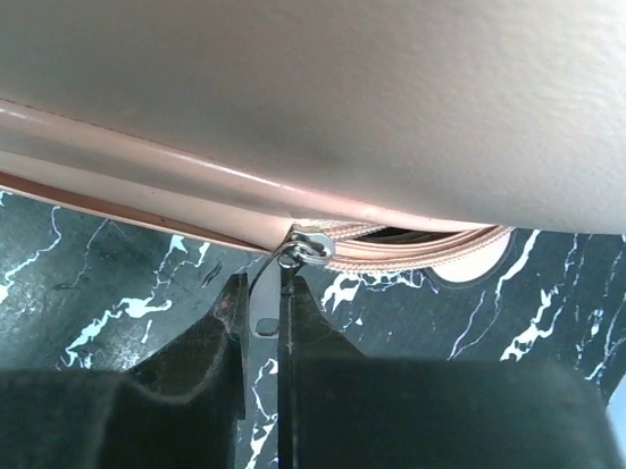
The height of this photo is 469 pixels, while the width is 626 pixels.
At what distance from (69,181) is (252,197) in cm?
4.0

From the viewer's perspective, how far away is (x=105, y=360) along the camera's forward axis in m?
0.220

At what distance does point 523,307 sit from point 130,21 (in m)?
0.318

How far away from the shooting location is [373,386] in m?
0.033

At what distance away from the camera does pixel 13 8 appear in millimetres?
59

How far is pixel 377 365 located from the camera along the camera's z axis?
3.4 centimetres

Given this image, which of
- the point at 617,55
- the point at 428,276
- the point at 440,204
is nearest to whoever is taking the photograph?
the point at 617,55

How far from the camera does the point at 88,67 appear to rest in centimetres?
6.9

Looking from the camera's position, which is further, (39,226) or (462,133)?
(39,226)

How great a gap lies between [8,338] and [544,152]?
8.48 inches

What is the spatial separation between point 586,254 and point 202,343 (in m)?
0.328

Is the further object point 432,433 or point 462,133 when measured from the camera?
point 462,133

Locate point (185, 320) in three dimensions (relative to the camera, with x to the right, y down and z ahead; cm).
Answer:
(-6.1, 4.1, 23.4)

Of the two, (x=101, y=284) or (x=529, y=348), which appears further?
(x=529, y=348)

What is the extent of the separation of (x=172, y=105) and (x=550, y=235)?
30.8cm

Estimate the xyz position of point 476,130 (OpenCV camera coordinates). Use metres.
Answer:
(0.023, -0.015, 0.071)

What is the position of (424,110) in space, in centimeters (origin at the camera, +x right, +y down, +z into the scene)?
(1.5, -1.7, 6.9)

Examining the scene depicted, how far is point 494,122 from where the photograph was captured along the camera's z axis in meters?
0.069

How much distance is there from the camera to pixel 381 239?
5.58 inches

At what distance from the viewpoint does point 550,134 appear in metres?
0.070

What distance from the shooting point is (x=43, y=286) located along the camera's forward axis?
20.6cm

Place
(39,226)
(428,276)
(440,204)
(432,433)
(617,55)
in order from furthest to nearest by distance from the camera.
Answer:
(428,276), (39,226), (440,204), (617,55), (432,433)

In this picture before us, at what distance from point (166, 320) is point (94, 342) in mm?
32
